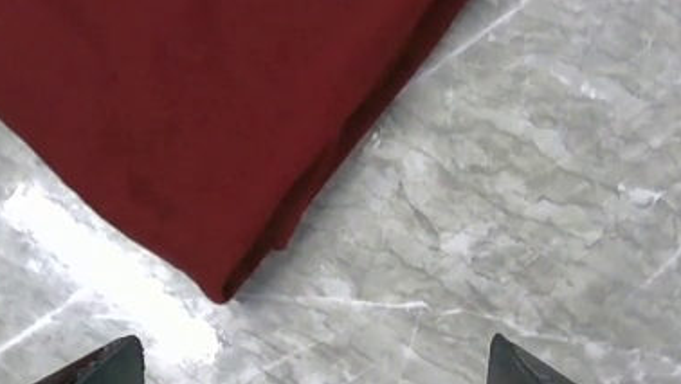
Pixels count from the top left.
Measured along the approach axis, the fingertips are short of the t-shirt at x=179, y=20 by 20.4 cm.
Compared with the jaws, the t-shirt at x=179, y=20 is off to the left.
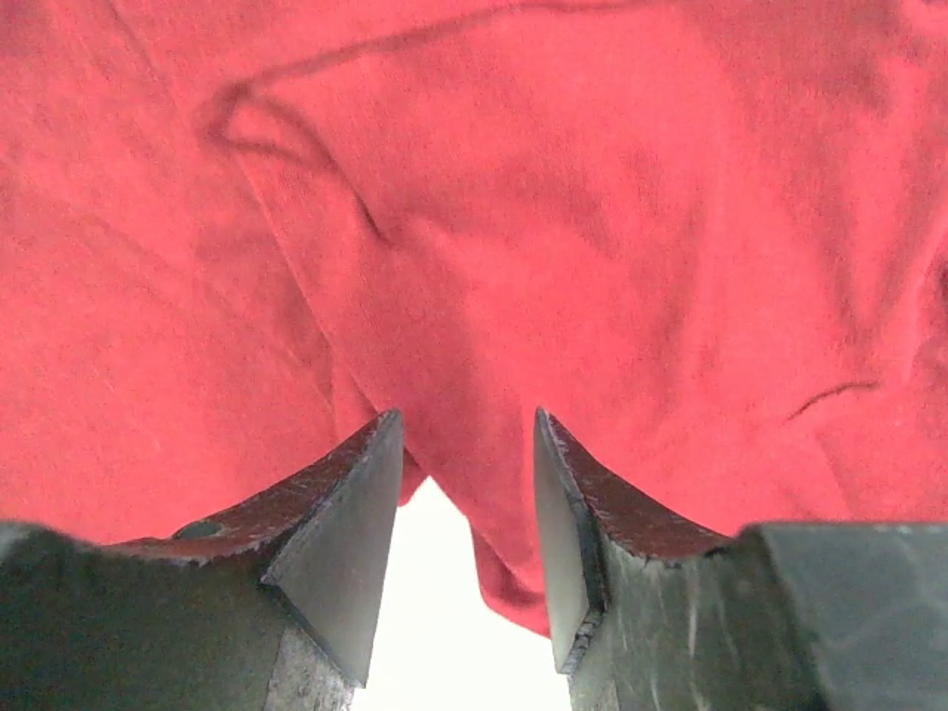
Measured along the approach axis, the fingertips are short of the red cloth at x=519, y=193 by 6.1 cm.
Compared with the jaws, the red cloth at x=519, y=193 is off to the right.
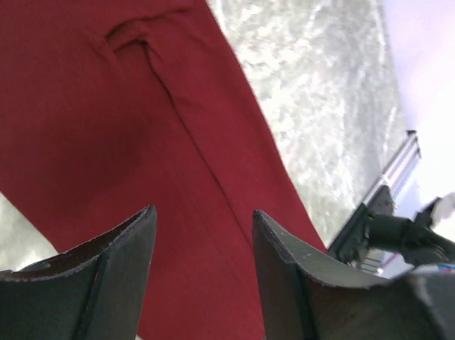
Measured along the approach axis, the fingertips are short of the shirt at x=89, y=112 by 10.0 cm.
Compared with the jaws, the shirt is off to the left.
